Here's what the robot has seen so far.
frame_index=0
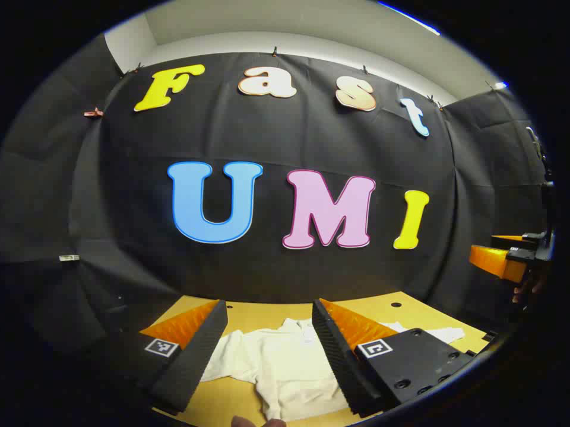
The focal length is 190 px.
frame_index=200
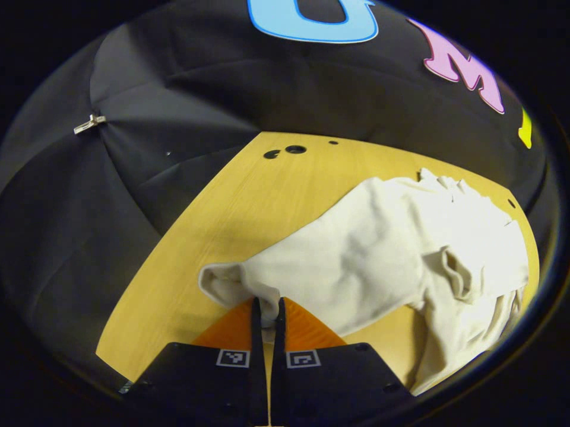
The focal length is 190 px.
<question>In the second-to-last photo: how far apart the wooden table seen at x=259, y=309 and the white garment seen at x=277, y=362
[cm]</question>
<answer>Roughly 34.4 cm.</answer>
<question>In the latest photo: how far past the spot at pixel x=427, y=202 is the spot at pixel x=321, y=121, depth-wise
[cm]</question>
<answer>Roughly 20.2 cm.</answer>
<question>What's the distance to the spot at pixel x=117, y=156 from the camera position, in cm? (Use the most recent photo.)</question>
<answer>Roughly 36.0 cm.</answer>
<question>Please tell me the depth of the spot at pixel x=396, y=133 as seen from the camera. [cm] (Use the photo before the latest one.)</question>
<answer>Roughly 68.9 cm.</answer>
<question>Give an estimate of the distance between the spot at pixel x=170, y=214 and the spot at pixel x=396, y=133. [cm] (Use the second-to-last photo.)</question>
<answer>Roughly 101.6 cm.</answer>
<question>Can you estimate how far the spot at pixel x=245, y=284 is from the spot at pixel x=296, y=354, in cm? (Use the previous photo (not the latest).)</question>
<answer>Roughly 38.9 cm.</answer>
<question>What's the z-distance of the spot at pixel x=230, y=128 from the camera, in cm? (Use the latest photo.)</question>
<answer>Roughly 51.4 cm.</answer>
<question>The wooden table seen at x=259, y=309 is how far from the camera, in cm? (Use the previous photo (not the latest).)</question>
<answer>Roughly 67.7 cm.</answer>
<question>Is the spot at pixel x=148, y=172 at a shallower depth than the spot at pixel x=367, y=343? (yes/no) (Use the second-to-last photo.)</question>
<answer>No.</answer>
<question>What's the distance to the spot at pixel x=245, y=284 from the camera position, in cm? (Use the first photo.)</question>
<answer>Roughly 70.3 cm.</answer>
